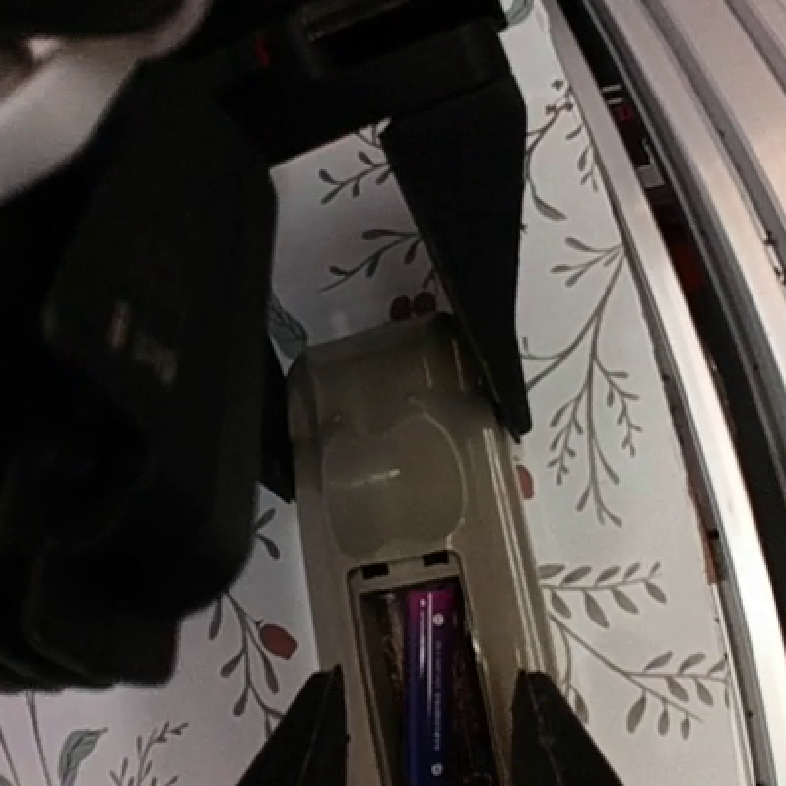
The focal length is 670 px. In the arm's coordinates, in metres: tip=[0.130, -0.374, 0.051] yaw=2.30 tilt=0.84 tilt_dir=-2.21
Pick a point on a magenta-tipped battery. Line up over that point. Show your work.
Magenta-tipped battery: pixel (430, 605)
Going straight down, the gripper lands at: (461, 682)
Offset right in the image ≈ -0.006 m
Offset up in the image ≈ 0.016 m
Image right, in the arm's axes = (cos(yaw), sin(yaw)) = (cos(2.30), sin(2.30)) = (-0.666, 0.746)
Image up, in the arm's axes = (-sin(yaw), cos(yaw)) = (-0.746, -0.666)
Move = offset right × image right + offset up × image up = -0.006 × (-0.666, 0.746) + 0.016 × (-0.746, -0.666) = (-0.008, -0.015) m
Target = tip + move = (0.130, -0.374) + (-0.008, -0.015) = (0.122, -0.389) m
Distance to move = √((-0.008)² + (-0.015)²) = 0.017 m
Lined up before the move (within 0.02 m)? 0.017 < 0.02, so yes
